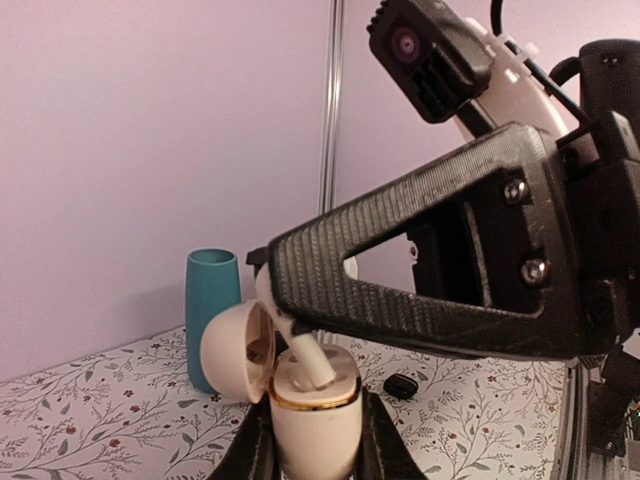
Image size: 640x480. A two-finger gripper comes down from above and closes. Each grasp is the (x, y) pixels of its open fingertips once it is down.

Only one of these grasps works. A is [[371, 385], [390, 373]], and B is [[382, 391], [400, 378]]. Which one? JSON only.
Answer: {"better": "B", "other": "misses"}

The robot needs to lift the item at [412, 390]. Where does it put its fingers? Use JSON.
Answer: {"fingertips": [[378, 379], [421, 402]]}

